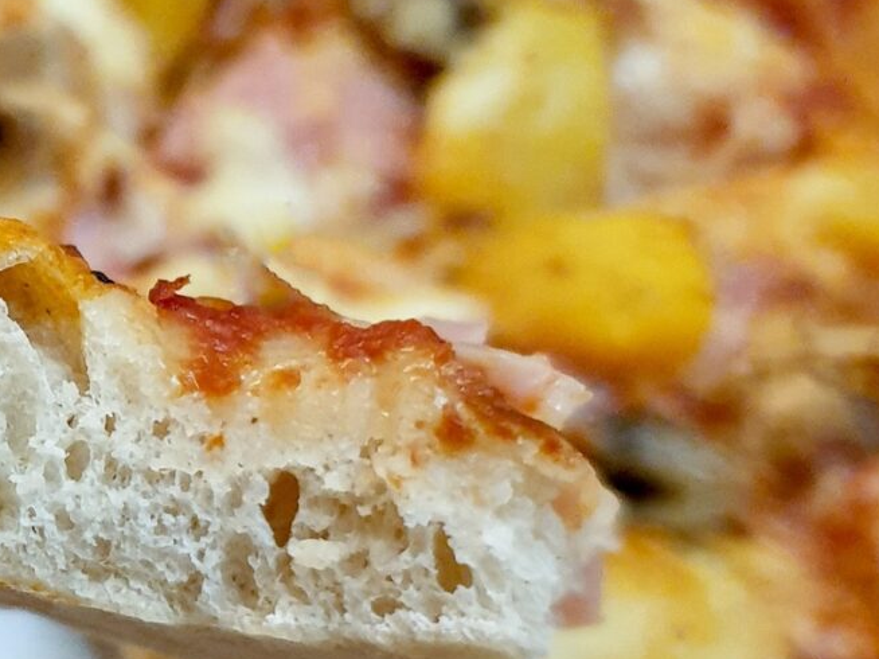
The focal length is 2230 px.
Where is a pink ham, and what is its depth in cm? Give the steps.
Pixel: (304, 108)
Opposite edges: (180, 100), (414, 119)
Apparent size = sqrt((414 - 180)^2 + (119 - 100)^2) = 235 px
True size ≈ 2.1 cm
Depth = focal length * true size / apparent size = 2230 * 2.1 / 235 = 19.9 cm
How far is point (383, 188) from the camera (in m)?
0.196
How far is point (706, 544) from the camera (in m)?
0.168
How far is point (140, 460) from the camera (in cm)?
11.2
